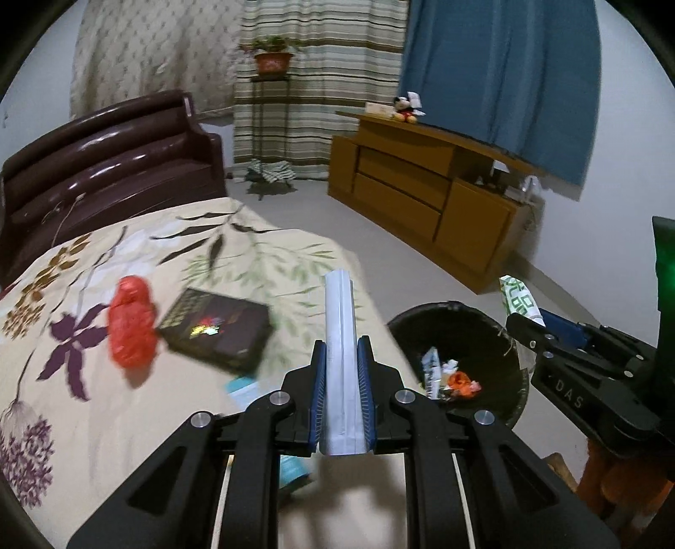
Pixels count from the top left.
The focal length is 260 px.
I'd like to know which is nearer the camera: the spot at (486, 300) or the spot at (420, 248). The spot at (486, 300).
From where this photo was taken, how far away is the spot at (433, 239)? 134 cm.
Which of the spot at (345, 468) or the spot at (161, 150) is the shorter distance from the camera? The spot at (345, 468).
